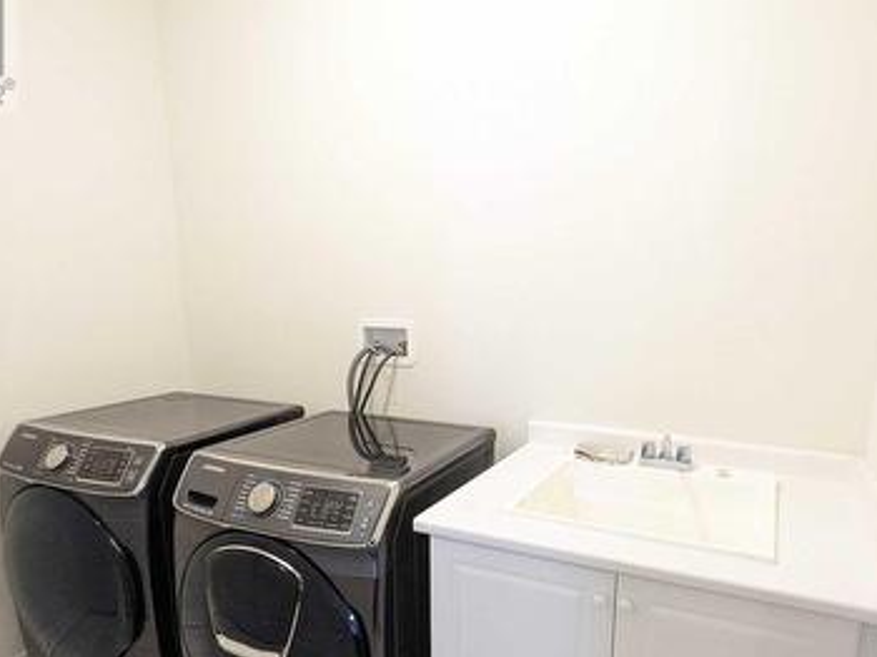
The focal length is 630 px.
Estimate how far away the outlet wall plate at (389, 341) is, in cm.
208.6
